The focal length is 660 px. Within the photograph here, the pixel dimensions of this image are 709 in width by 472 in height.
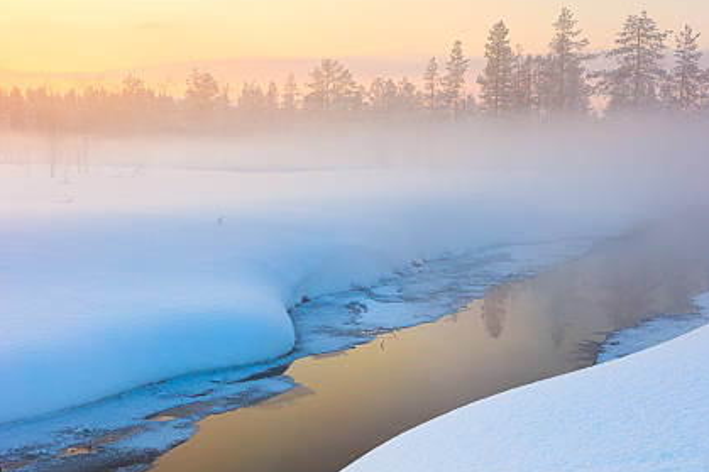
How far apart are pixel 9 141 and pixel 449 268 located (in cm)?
5221

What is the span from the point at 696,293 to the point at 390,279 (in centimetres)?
786

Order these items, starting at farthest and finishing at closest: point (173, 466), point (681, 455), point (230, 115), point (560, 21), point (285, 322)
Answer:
1. point (230, 115)
2. point (560, 21)
3. point (285, 322)
4. point (173, 466)
5. point (681, 455)

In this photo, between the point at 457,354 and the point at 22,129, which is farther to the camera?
the point at 22,129

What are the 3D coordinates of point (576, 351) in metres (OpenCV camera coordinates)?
(4.11, 2.14, 12.25)

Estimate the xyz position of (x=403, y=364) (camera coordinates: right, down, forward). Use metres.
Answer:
(0.87, 2.27, 11.64)

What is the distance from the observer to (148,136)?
73227mm

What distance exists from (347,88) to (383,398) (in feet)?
204

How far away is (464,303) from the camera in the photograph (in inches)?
649

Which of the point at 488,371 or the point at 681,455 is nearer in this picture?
the point at 681,455

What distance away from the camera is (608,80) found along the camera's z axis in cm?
5565

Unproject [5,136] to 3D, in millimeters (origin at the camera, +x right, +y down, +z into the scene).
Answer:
(-35227, -10054, 67574)

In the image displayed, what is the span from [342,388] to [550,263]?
1395cm

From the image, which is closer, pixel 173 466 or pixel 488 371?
pixel 173 466

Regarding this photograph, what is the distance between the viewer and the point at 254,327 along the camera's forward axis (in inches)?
476

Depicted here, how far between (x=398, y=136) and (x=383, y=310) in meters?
48.5

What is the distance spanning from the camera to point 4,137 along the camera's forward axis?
64140 millimetres

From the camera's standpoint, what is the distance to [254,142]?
67387 millimetres

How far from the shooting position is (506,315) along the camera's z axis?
604 inches

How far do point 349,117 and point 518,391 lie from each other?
62971 mm

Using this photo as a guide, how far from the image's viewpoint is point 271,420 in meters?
9.16

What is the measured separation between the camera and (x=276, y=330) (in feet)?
40.6

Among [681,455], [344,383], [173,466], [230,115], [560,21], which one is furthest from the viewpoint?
[230,115]
